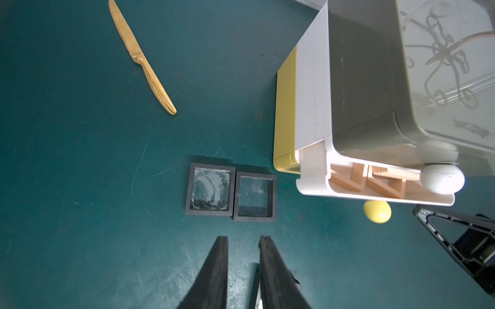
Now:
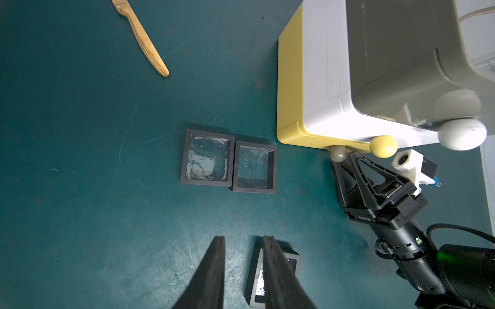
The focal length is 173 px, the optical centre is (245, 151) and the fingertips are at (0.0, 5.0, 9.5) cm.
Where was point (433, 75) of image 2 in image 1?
[394, 133]
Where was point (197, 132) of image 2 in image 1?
[201, 165]
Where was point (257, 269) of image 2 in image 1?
[258, 297]
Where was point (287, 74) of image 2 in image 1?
[283, 107]
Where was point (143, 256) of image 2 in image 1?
[150, 283]
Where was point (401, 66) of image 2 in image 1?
[369, 120]
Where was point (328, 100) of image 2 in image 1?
[314, 139]
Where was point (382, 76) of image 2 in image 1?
[355, 126]
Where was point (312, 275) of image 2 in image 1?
[314, 304]
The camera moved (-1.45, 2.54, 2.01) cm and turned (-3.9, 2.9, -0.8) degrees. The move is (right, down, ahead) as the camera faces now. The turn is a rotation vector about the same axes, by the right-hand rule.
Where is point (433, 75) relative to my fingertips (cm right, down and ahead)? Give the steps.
Same point in image 1: (394, 133)
Lens distortion: small
With the camera's turn undone = (394, 133) rotated by (3.9, -2.9, 0.8) degrees = (381, 124)
Disparity in x = 381 − 433 = -52 px
Pixels from centre = 381 − 245 = 136 px
Depth = (focal length × move right − pixels from centre × move ahead) ÷ disparity = (173 × (-1.45) − 136 × 2.01) ÷ (-52) = (-250.85 − 273.36) ÷ (-52) = -524.21 ÷ (-52) = 10.1 cm
Right of the camera ≈ 11.1 cm
Down from the camera ≈ -4.2 cm
From the fingertips = (right, down, depth) − fingertips = (11.1, -4.2, 10.1) − (0.0, 5.0, 9.5) = (11.1, -9.2, 0.6) cm
Would the fingertips close on that exact spot? no
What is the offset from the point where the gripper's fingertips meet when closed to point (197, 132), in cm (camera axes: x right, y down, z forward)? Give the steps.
Same point in image 1: (201, 165)
Lens distortion: small, but non-square pixels can throw off triangulation
Estimated depth ≈ 23.5 cm
Right of the camera ≈ -6.5 cm
Down from the camera ≈ -2.3 cm
From the fingertips = (right, down, depth) − fingertips = (-6.5, -2.3, 23.5) − (0.0, 5.0, 9.5) = (-6.5, -7.3, 14.0) cm
Would the fingertips close on that exact spot? no
